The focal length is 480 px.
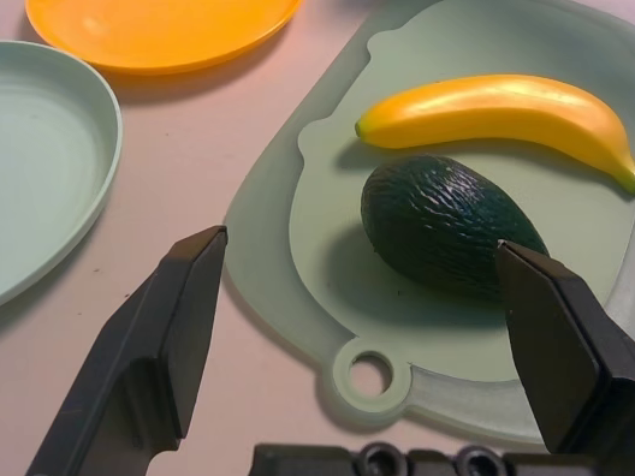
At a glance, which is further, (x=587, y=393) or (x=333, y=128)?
(x=333, y=128)

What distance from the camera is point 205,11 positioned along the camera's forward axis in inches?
13.62

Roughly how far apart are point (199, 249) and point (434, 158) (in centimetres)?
13.3

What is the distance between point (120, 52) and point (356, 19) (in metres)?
0.170

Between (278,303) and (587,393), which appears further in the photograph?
(278,303)

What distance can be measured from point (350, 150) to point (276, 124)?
5.1 centimetres

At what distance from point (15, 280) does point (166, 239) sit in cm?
7.1

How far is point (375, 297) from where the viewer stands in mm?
229

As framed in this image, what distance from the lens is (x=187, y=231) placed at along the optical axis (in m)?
0.255

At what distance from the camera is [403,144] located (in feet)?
0.881

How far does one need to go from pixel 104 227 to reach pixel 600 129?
278 mm

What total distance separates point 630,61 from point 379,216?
0.793ft

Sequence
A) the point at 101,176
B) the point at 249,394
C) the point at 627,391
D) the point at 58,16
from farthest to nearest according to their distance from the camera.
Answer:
the point at 58,16, the point at 101,176, the point at 249,394, the point at 627,391

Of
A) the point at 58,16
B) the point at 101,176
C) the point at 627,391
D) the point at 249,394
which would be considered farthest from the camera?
the point at 58,16

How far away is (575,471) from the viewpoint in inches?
2.34

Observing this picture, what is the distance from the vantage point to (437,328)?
0.219 metres

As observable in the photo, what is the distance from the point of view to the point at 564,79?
306 mm

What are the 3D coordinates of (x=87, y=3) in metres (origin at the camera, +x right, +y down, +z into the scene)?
(-0.174, -0.178, 0.351)

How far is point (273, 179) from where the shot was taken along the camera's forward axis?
0.271 metres

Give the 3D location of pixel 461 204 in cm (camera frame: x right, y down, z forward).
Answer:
(5.9, -1.4, 19.3)

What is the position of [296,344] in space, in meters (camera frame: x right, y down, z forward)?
(-0.010, 0.049, 0.221)

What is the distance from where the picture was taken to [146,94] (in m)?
0.311

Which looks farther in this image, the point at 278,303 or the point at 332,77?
the point at 332,77
